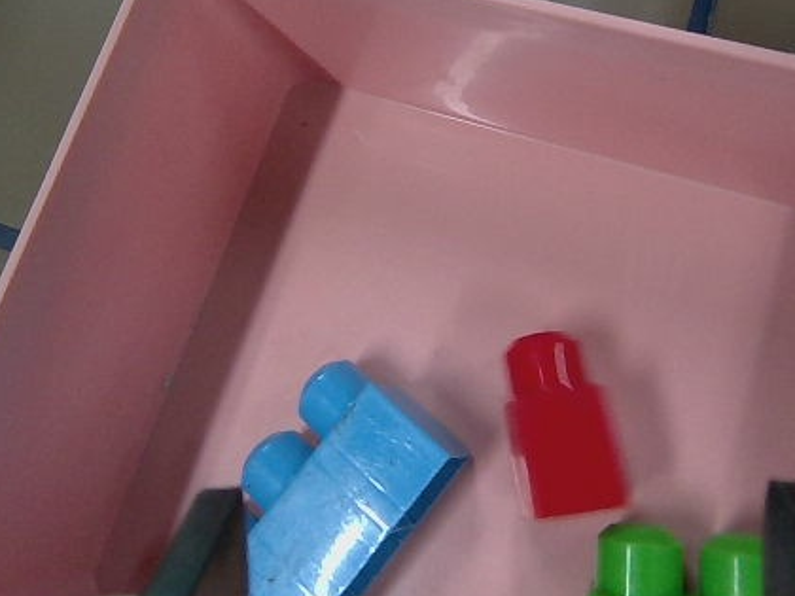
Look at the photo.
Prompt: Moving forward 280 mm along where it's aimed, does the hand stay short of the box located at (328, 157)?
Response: no

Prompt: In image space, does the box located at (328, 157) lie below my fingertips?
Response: no

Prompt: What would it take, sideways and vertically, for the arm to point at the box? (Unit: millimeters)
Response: left: 57 mm, up: 49 mm

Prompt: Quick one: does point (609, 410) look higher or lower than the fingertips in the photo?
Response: higher

